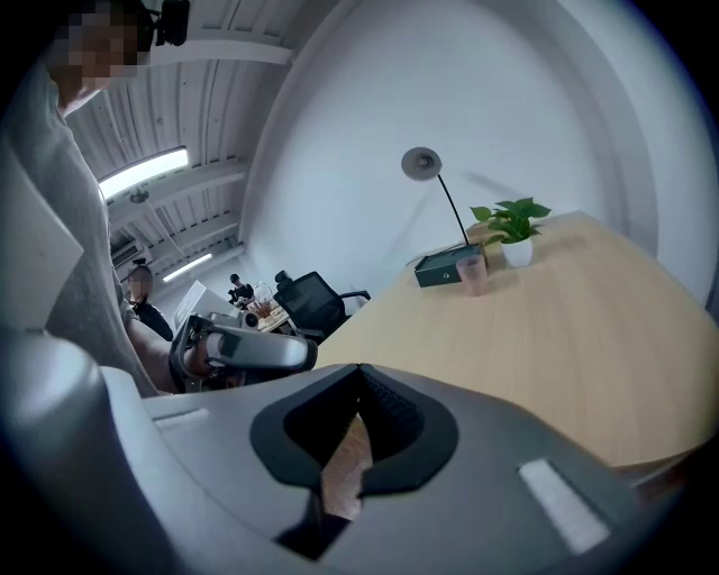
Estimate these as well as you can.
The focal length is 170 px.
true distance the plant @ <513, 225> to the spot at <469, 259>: 16.8 cm.
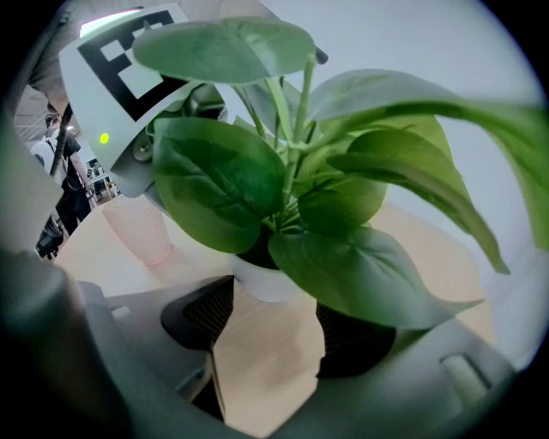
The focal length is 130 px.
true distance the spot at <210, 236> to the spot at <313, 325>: 12.1 cm.
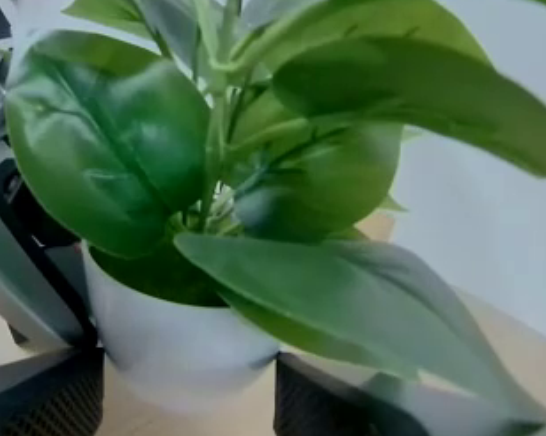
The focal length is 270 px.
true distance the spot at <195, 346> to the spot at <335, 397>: 4.0 cm.
